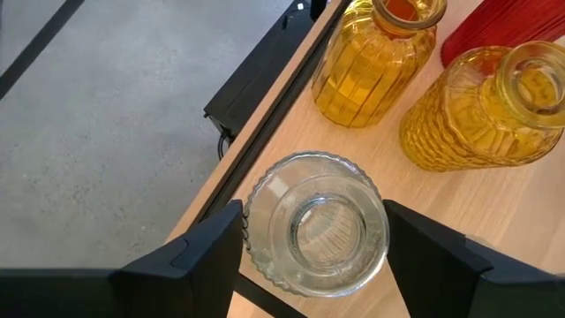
### how far is the ribbed red vase at 507,22 off the gripper centerline, left or right?
13.8 cm to the right.

### My hand camera: how far up or down to the ribbed red vase at 507,22 from my aim?
7.8 cm up.

### Along the tool's pointing axis, how far past the tip is the ribbed red vase at 507,22?
~11.3 cm.

